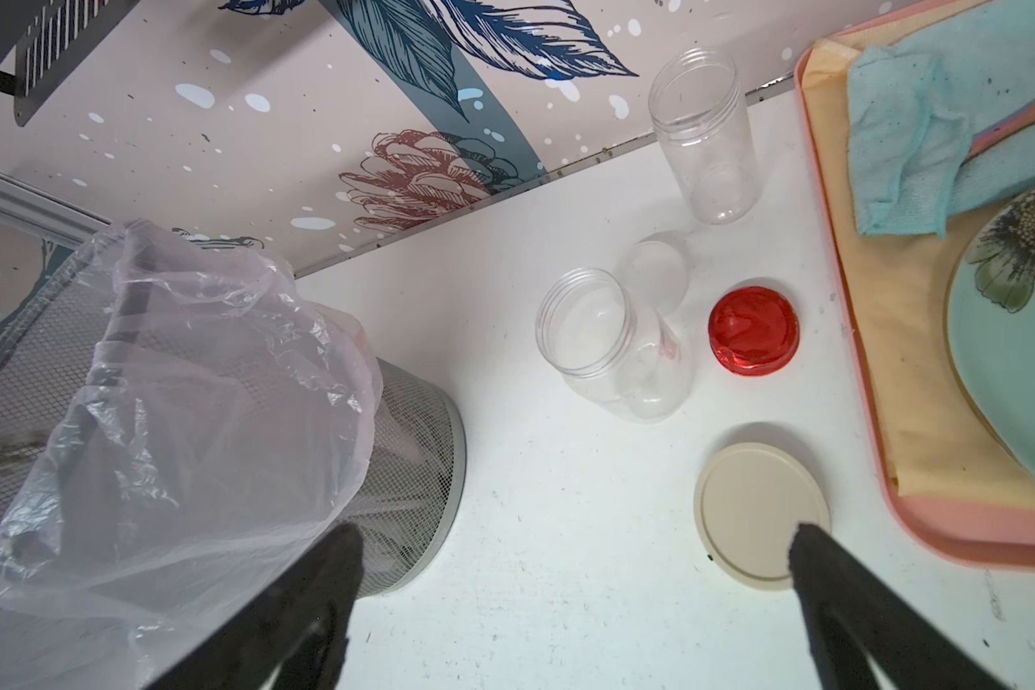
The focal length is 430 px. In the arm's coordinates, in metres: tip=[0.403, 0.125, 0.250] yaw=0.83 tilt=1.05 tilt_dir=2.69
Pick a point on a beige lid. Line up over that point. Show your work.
Beige lid: at (756, 492)
Going straight down, the gripper lands at: (737, 557)
Error right in the image ≈ 0.019 m
Error up in the image ≈ 0.035 m
Image right, in the arm's axes = (cos(yaw), sin(yaw)) = (cos(0.83), sin(0.83)) = (0.675, 0.738)
Image up, in the arm's axes = (-sin(yaw), cos(yaw)) = (-0.738, 0.675)
Move = error right * image right + error up * image up = 0.019 * (0.675, 0.738) + 0.035 * (-0.738, 0.675) = (-0.013, 0.038) m
New position = tip + move = (0.403, 0.125) + (-0.013, 0.038) = (0.390, 0.163) m
Distance to move = sqrt((-0.013)^2 + 0.038^2) = 0.040 m
Lined up before the move (within 0.02 m)? 0.040 >= 0.02, so no
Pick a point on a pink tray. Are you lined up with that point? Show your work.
Pink tray: at (984, 535)
Going straight down, the gripper lands at: (737, 557)
Error right in the image ≈ 0.128 m
Error up in the image ≈ 0.010 m
Image right, in the arm's axes = (cos(yaw), sin(yaw)) = (cos(0.83), sin(0.83)) = (0.675, 0.738)
Image up, in the arm's axes = (-sin(yaw), cos(yaw)) = (-0.738, 0.675)
Move = error right * image right + error up * image up = 0.128 * (0.675, 0.738) + 0.010 * (-0.738, 0.675) = (0.079, 0.101) m
New position = tip + move = (0.403, 0.125) + (0.079, 0.101) = (0.482, 0.226) m
Distance to move = sqrt(0.079^2 + 0.101^2) = 0.128 m
Lined up (within 0.02 m)? 0.128 >= 0.02, so no
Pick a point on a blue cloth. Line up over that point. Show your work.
Blue cloth: at (937, 87)
Going straight down, the gripper lands at: (737, 557)
Error right in the image ≈ 0.189 m
Error up in the image ≈ 0.273 m
Image right, in the arm's axes = (cos(yaw), sin(yaw)) = (cos(0.83), sin(0.83)) = (0.675, 0.738)
Image up, in the arm's axes = (-sin(yaw), cos(yaw)) = (-0.738, 0.675)
Move = error right * image right + error up * image up = 0.189 * (0.675, 0.738) + 0.273 * (-0.738, 0.675) = (-0.074, 0.324) m
New position = tip + move = (0.403, 0.125) + (-0.074, 0.324) = (0.329, 0.449) m
Distance to move = sqrt((-0.074)^2 + 0.324^2) = 0.332 m
Lined up before the move (within 0.02 m)? 0.332 >= 0.02, so no
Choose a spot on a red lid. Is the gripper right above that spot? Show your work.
Red lid: at (752, 323)
Going straight down, the gripper lands at: (737, 557)
Error right in the image ≈ 0.036 m
Error up in the image ≈ 0.143 m
Image right, in the arm's axes = (cos(yaw), sin(yaw)) = (cos(0.83), sin(0.83)) = (0.675, 0.738)
Image up, in the arm's axes = (-sin(yaw), cos(yaw)) = (-0.738, 0.675)
Move = error right * image right + error up * image up = 0.036 * (0.675, 0.738) + 0.143 * (-0.738, 0.675) = (-0.081, 0.123) m
New position = tip + move = (0.403, 0.125) + (-0.081, 0.123) = (0.322, 0.248) m
Distance to move = sqrt((-0.081)^2 + 0.123^2) = 0.147 m
Lined up (within 0.02 m)? 0.147 >= 0.02, so no
